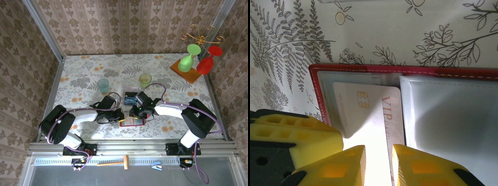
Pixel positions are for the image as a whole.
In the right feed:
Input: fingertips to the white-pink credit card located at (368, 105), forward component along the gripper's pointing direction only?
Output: 2.5 centimetres.
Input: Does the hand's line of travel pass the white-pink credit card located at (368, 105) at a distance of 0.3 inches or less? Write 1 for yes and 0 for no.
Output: 0
